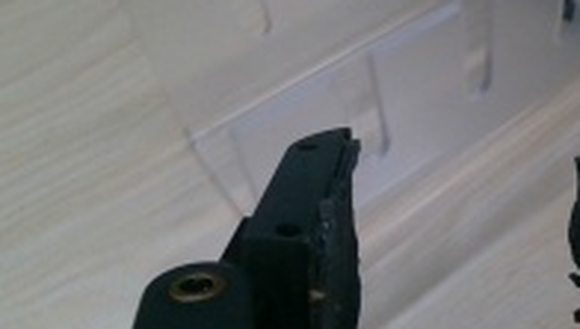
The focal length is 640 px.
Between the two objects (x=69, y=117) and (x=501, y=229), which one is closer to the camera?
(x=501, y=229)

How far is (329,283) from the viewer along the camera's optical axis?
8.0cm

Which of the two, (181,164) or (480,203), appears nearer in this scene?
(480,203)

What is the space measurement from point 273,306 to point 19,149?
0.20 m

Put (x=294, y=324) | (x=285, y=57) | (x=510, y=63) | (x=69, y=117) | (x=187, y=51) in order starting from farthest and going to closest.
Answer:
(x=69, y=117) > (x=285, y=57) > (x=187, y=51) > (x=510, y=63) > (x=294, y=324)

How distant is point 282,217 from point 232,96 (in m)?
0.16

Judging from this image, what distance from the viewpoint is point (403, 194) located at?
211 millimetres

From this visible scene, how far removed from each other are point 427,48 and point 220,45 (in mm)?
79

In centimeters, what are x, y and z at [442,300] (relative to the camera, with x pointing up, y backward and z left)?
(-4.1, -18.7, -4.5)

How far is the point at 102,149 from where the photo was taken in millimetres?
244

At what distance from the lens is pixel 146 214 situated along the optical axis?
8.82 inches

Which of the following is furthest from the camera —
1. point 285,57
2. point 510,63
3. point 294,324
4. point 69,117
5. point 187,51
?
point 69,117

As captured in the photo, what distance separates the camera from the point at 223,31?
211 mm

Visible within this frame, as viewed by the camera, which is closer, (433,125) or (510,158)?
(433,125)

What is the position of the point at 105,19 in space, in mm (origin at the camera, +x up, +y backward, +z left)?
(61, -287, 75)

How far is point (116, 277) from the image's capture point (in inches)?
8.37

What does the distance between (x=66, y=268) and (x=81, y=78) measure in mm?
83

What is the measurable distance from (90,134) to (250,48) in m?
0.07

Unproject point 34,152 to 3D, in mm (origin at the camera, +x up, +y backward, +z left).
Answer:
(4, -248, 88)

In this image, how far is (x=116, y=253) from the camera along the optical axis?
0.22 meters

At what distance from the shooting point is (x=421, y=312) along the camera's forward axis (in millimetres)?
187

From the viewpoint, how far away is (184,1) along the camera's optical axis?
19.8 cm

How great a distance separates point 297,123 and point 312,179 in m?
0.07
